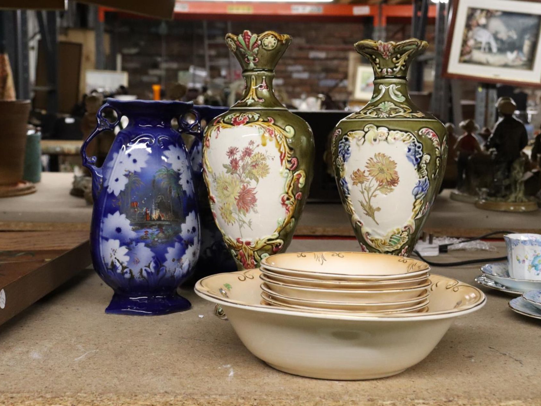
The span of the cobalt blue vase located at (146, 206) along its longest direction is 0.9 ft.
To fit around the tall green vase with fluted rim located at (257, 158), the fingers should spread 0.4 ft.
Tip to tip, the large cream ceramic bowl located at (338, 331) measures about 1.0 ft.
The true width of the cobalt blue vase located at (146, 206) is 0.4 ft.
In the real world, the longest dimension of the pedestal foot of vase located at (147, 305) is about 0.4 ft.
